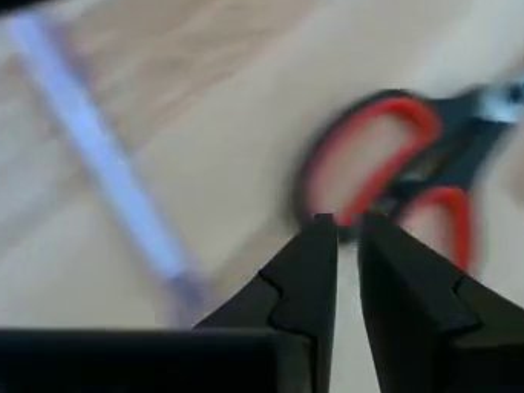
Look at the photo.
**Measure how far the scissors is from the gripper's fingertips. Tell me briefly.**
Distance from the fingertips to the scissors: 103mm.

